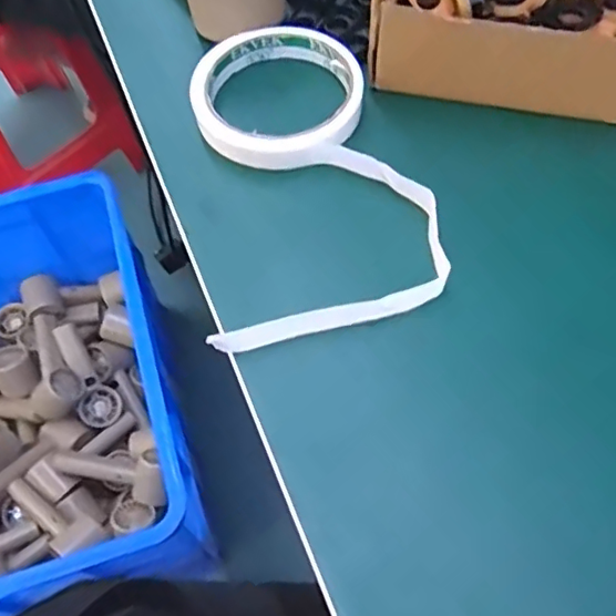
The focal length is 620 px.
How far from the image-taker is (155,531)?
1.959 ft

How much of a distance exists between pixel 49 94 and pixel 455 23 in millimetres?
1185

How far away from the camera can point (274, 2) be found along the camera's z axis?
366 mm

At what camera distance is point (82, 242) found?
874 millimetres

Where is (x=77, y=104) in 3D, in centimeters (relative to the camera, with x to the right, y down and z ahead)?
(-48.4, -42.6, 130.0)

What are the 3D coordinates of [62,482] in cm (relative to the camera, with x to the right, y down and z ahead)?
(-31.9, 22.7, 80.5)

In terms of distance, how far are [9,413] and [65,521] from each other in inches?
7.67

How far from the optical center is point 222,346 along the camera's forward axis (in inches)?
10.79

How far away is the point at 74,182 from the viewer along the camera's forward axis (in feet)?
2.608

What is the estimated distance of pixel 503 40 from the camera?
33.4 cm

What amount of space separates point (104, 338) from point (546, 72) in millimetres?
736

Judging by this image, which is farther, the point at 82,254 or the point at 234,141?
the point at 82,254

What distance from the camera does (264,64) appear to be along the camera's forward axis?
36.8 cm

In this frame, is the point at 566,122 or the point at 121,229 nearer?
the point at 566,122

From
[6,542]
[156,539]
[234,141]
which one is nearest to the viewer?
[234,141]

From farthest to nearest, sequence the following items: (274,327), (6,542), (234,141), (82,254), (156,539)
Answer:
(82,254) → (6,542) → (156,539) → (234,141) → (274,327)

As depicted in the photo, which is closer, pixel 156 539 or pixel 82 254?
pixel 156 539

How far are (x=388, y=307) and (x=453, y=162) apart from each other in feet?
0.355

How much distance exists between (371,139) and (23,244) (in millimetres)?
670

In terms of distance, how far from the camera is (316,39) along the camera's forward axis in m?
0.354

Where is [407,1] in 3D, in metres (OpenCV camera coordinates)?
(0.051, -0.158, 0.320)

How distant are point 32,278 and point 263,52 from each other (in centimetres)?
67.0

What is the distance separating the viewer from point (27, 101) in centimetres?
129.5
